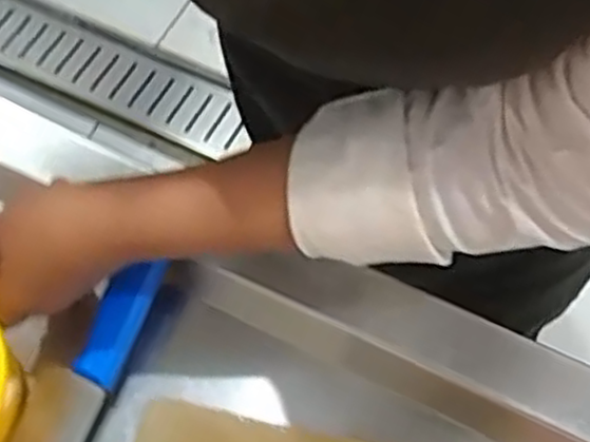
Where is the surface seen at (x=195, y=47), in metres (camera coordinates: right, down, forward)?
(-0.216, -0.383, 1.740)

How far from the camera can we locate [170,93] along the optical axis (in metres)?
1.688

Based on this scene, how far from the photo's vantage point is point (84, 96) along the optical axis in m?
1.693

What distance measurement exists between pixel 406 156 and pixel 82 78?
1502mm

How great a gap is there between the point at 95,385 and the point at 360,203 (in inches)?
7.93

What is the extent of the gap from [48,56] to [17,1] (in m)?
0.137

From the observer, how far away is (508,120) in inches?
12.36

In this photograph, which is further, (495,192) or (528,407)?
(528,407)

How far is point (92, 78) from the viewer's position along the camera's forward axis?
171.9 cm

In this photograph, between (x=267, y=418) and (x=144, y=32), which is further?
(x=144, y=32)

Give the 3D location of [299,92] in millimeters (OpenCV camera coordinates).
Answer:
(4, -92, 550)

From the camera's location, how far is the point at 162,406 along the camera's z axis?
0.440 metres

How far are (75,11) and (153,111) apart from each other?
327mm

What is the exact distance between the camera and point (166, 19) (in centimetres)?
179.7

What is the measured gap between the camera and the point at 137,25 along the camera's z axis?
1.789 meters

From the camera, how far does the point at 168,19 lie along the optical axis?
1800 mm

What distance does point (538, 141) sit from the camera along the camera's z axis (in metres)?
0.299

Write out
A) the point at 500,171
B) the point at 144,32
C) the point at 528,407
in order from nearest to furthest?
the point at 500,171
the point at 528,407
the point at 144,32

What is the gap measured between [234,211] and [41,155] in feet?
4.277

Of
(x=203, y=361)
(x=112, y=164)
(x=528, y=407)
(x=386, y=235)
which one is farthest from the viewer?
(x=112, y=164)

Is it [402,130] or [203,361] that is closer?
[402,130]

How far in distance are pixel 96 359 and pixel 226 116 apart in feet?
4.017

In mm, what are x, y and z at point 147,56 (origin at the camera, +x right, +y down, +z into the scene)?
(-323, -363, 1746)
